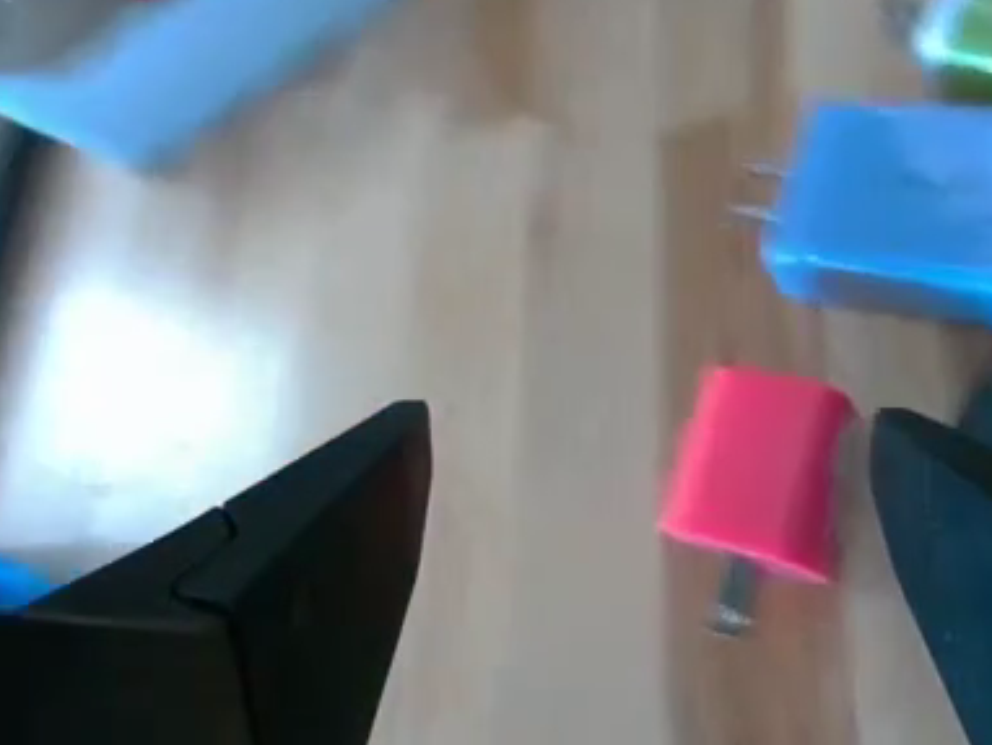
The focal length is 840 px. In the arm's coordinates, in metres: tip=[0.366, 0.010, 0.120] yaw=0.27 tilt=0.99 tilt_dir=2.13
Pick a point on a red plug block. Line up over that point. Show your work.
Red plug block: pixel (764, 468)
Spot straight below the gripper: (809, 624)
Error right in the image ~ 0.002 m
Error up in the image ~ 0.024 m
Image right, in the arm's axes = (cos(yaw), sin(yaw)) = (cos(0.27), sin(0.27)) = (0.964, 0.267)
Image up, in the arm's axes = (-sin(yaw), cos(yaw)) = (-0.267, 0.964)
Move = error right * image right + error up * image up = 0.002 * (0.964, 0.267) + 0.024 * (-0.267, 0.964) = (-0.004, 0.024) m
New position = tip + move = (0.366, 0.010) + (-0.004, 0.024) = (0.362, 0.034) m
Length of the move = sqrt((-0.004)**2 + 0.024**2) = 0.024 m
Lined up already (within 0.02 m)? 0.024 >= 0.02, so no
